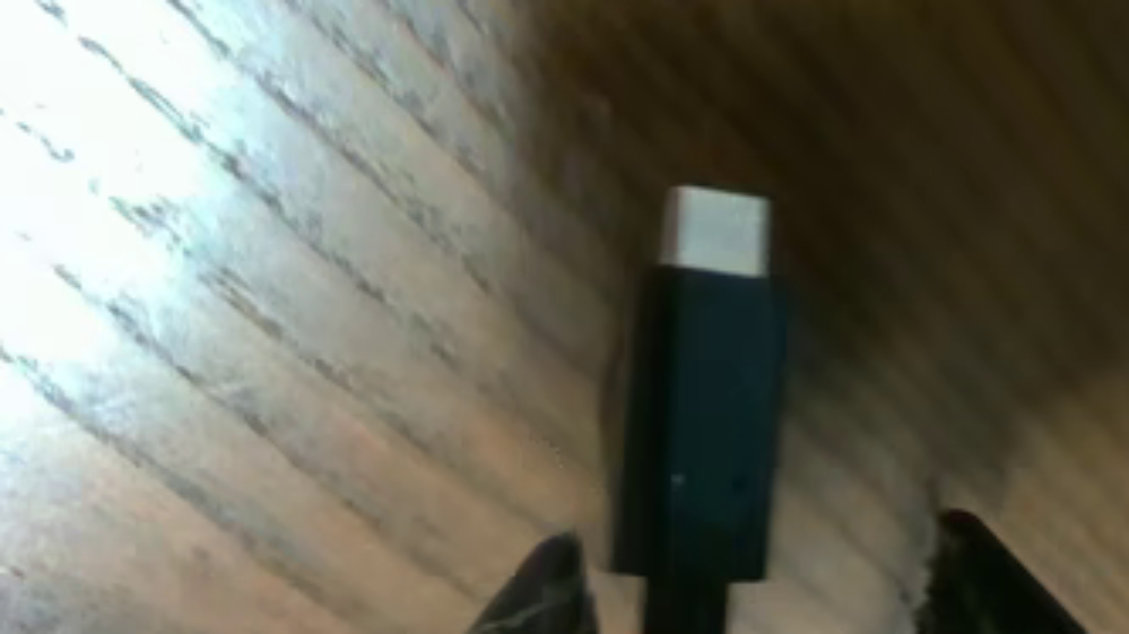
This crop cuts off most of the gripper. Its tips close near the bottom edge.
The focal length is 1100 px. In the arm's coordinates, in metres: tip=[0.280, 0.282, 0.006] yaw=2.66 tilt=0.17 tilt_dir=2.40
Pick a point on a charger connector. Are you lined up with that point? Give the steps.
Charger connector: pixel (703, 415)
Spot straight below the gripper: (720, 609)
Error right in the image ≈ -0.001 m
Error up in the image ≈ 0.020 m
Image right, in the arm's axes = (cos(yaw), sin(yaw)) = (cos(2.66), sin(2.66)) = (-0.886, 0.463)
Image up, in the arm's axes = (-sin(yaw), cos(yaw)) = (-0.463, -0.886)
Move = error right × image right + error up × image up = -0.001 × (-0.886, 0.463) + 0.020 × (-0.463, -0.886) = (-0.008, -0.018) m
Goal = tip + move = (0.280, 0.282) + (-0.008, -0.018) = (0.272, 0.264) m
Distance to move = √((-0.008)² + (-0.018)²) = 0.01970 m
Lined up (within 0.02 m)? 0.01970 < 0.02, so yes
